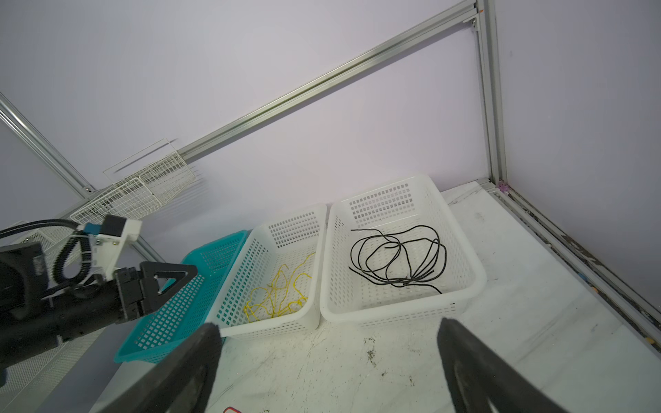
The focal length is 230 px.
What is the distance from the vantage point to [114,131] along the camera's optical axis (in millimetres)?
663

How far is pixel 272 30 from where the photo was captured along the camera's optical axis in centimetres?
52.3

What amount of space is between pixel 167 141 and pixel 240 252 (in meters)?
0.364

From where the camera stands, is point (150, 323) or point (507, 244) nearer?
point (507, 244)

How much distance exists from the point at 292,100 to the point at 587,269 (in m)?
0.660

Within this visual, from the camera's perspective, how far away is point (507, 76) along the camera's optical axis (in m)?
0.495

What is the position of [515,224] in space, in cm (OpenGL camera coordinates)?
(39.8, -5.0, -48.8)

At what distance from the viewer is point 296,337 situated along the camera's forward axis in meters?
0.502

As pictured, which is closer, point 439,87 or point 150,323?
point 439,87

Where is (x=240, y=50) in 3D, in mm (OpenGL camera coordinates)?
(-202, 329, -545)

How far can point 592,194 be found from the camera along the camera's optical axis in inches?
15.15

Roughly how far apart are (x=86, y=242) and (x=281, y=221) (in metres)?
0.460

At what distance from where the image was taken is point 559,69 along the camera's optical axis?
366 millimetres

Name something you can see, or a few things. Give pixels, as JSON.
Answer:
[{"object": "black cable", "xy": [397, 257]}]

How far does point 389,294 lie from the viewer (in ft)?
1.574

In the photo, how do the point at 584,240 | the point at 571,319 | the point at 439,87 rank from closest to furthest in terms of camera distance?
the point at 571,319 < the point at 584,240 < the point at 439,87

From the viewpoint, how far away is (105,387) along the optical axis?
0.633 metres

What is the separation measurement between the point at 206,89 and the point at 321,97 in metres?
0.295
